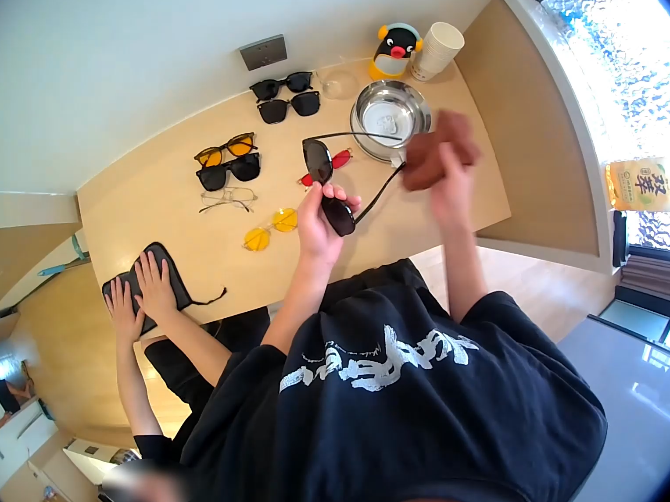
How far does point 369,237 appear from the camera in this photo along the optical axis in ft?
1.918

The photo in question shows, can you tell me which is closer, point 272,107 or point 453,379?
point 453,379

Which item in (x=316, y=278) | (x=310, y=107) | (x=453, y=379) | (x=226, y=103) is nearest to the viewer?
(x=453, y=379)

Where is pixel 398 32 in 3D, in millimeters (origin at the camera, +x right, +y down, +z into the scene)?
(121, -395, 359)

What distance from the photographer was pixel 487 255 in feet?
4.379

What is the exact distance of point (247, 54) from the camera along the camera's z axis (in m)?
0.385

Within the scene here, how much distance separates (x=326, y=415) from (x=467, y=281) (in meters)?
0.282

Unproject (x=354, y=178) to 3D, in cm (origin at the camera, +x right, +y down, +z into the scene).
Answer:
(4.3, -15.4, 56.2)

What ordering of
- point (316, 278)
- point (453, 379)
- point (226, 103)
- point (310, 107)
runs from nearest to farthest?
point (453, 379), point (316, 278), point (226, 103), point (310, 107)

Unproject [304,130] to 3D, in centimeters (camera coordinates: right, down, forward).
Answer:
(-6.5, -26.2, 54.4)

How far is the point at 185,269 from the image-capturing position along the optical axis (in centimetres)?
55.8

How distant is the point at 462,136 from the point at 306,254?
0.275 metres

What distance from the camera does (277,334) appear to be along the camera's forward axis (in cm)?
38.8

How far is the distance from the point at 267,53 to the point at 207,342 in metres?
0.619

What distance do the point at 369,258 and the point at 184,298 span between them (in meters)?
0.443

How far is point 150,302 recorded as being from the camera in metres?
0.525

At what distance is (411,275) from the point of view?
51.7 cm

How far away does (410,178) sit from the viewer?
0.394 m

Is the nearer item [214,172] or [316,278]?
[316,278]

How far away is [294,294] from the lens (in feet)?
1.235

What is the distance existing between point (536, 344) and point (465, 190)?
232mm

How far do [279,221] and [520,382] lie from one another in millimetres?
512
